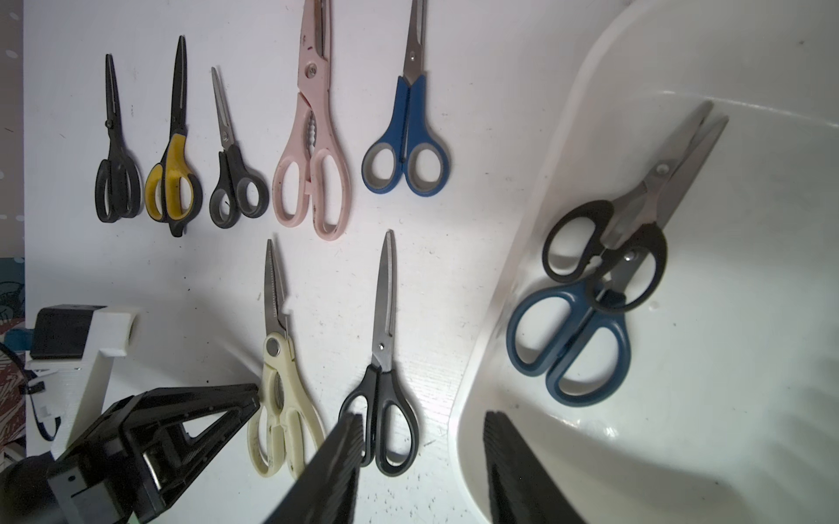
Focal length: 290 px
If the image were wrongly displayed as its mirror image, which way would one look from the navy scissors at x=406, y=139 to find the black handle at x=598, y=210, right or left?
1: right
2: left
2

Looking through the camera, which side of the navy scissors does the black handle not sit on, right or left?
1: left
2: right
1

